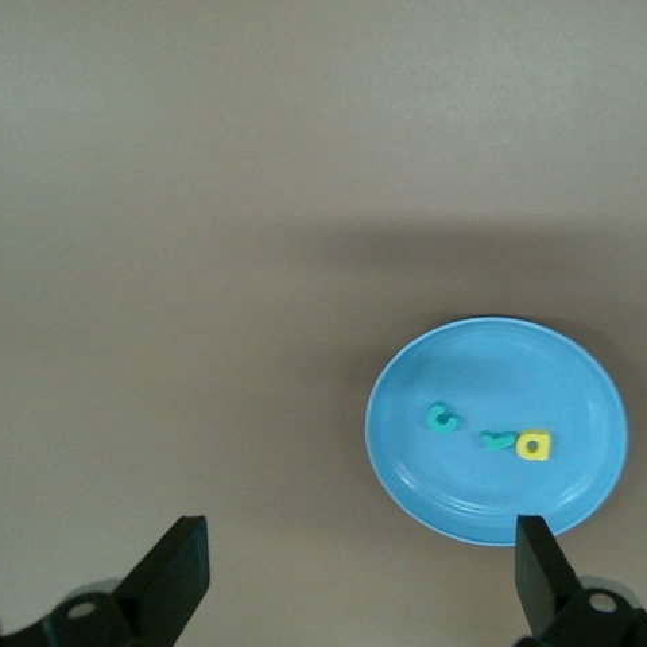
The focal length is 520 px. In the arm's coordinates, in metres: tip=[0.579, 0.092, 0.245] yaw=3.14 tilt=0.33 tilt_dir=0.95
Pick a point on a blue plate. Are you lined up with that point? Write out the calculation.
Blue plate: pixel (507, 374)
Where the gripper would land: (446, 296)
Gap right in the image ≈ 0.049 m
Gap up in the image ≈ -0.059 m
Image right, in the arm's axes = (cos(yaw), sin(yaw)) = (cos(3.14), sin(3.14)) = (-1.000, 0.002)
Image up, in the arm's axes = (-sin(yaw), cos(yaw)) = (-0.002, -1.000)
Move = gap right × image right + gap up × image up = 0.049 × (-1.000, 0.002) + (-0.059) × (-0.002, -1.000) = (-0.049, 0.059) m
Goal = tip + move = (0.579, 0.092) + (-0.049, 0.059) = (0.530, 0.151) m
Distance to move = √((-0.049)² + 0.059²) = 0.077 m
Lined up (within 0.02 m)? 0.077 ≥ 0.02, so no
